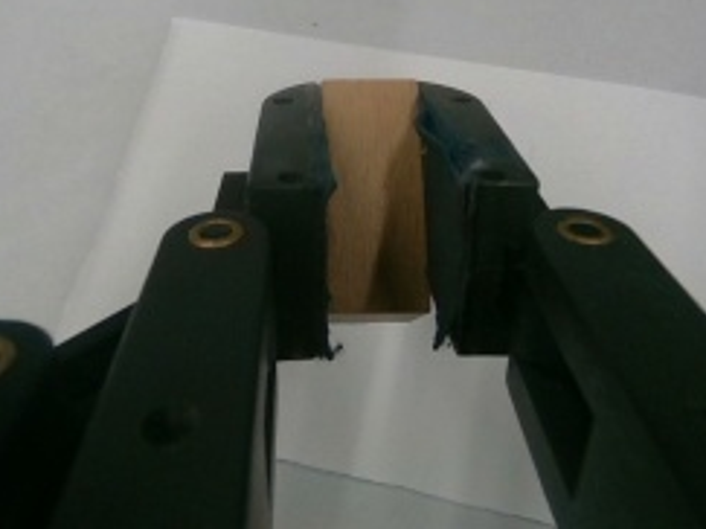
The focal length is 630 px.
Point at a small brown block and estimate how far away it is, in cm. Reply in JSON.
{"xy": [376, 193], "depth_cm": 10.2}
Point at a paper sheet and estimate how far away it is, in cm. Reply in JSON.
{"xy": [617, 181], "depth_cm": 14.7}
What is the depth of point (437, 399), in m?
0.14
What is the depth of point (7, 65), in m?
0.17
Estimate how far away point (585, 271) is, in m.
0.07
